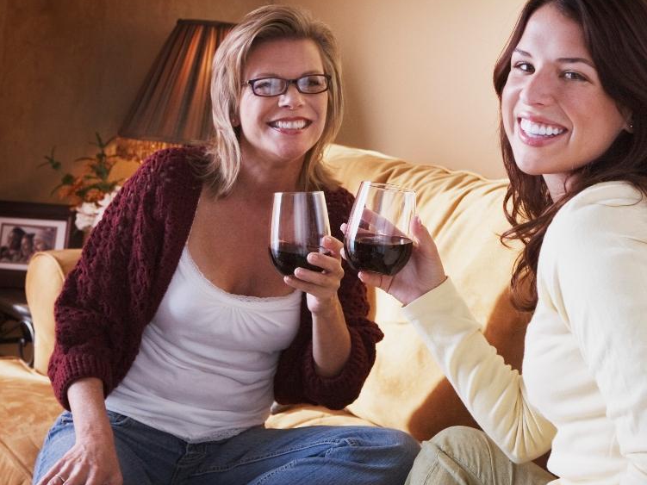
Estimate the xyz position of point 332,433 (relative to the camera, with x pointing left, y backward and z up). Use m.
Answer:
(-0.02, -1.59, -0.33)

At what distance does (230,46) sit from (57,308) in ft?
1.87

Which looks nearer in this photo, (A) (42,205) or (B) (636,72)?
(B) (636,72)

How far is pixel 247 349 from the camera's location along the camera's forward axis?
5.39 feet

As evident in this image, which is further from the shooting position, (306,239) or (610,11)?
(306,239)

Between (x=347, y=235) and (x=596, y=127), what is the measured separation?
1.11 ft

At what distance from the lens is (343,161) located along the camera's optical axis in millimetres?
2328

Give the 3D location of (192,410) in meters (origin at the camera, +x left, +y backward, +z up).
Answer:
(0.22, -1.60, -0.29)

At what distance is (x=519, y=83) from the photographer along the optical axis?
3.67ft

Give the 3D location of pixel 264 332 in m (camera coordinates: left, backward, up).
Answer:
(0.10, -1.63, -0.16)

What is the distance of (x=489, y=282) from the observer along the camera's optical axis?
174 centimetres

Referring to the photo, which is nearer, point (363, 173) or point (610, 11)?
point (610, 11)

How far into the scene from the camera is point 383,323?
202cm

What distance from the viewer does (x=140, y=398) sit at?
5.28 feet

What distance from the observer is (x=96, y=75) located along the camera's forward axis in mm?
3117

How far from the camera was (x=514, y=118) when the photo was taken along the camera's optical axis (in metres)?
1.13

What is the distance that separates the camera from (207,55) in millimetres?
2902

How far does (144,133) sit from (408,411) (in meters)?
1.44

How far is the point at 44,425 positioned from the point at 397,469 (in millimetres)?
729

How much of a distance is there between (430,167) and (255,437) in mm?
876

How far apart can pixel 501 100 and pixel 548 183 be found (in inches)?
4.8

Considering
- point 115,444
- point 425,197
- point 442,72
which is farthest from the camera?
point 442,72

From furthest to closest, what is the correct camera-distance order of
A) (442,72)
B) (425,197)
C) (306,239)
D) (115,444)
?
(442,72)
(425,197)
(115,444)
(306,239)
